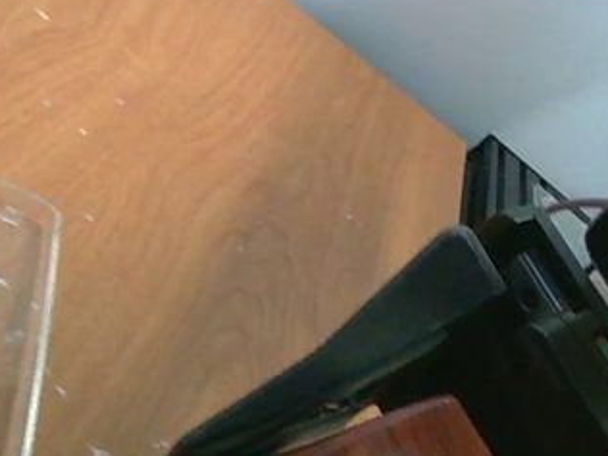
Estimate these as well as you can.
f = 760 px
- Quick one: depth of pixel (204,102) in m? Leave out the unit.
= 0.499
- What's the additional depth of pixel (299,237) compared with pixel (127,220) in m? Leave out the unit.
= 0.075
- how about pixel (229,412), is it farther than 0.22 m from the camera
True or false?
= false
- please estimate depth for pixel (206,187)
(Unit: m) Leave out the unit.
= 0.447
- Say the depth of pixel (547,354). (Unit: m) Leave out the unit.
= 0.157
